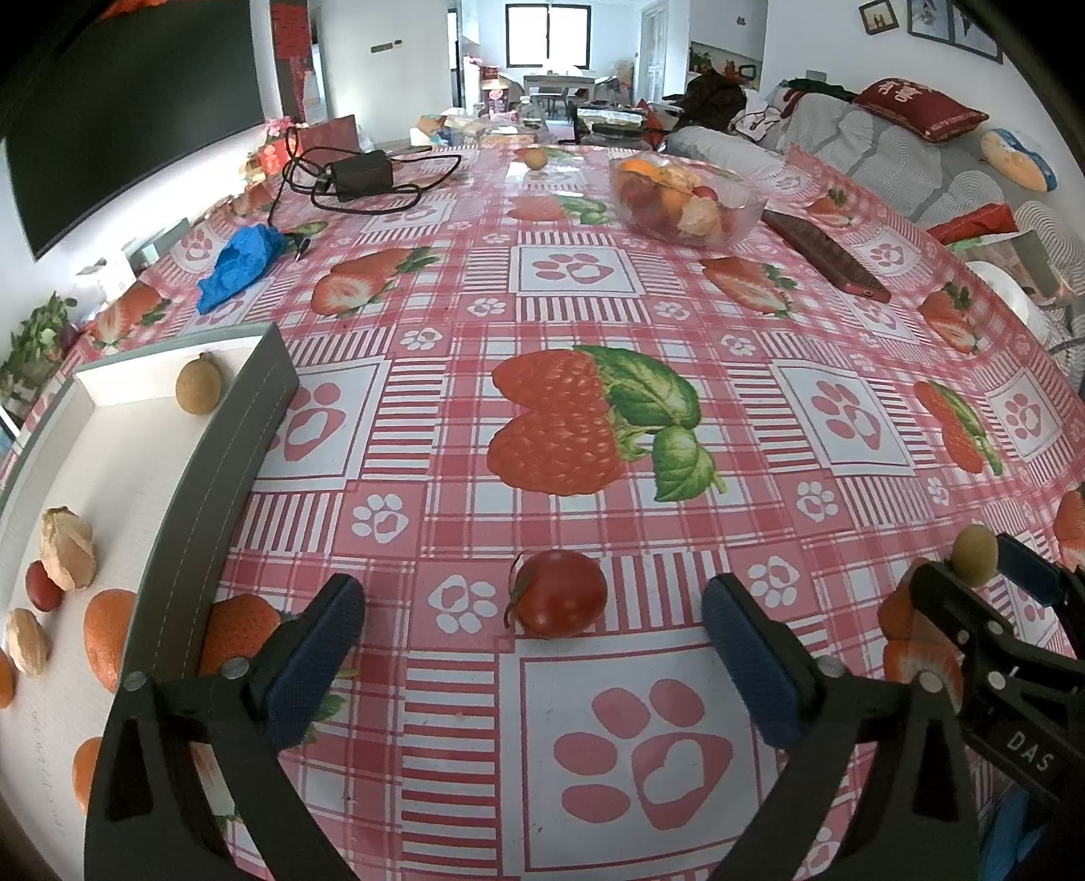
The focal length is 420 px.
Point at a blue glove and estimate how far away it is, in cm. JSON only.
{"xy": [250, 249], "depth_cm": 24.7}
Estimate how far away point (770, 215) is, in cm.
32.5
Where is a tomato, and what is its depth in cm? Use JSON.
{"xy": [559, 591], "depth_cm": 9.8}
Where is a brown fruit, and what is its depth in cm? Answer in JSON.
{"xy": [197, 390], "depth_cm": 14.5}
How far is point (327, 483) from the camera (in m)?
0.136
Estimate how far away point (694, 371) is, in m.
0.174
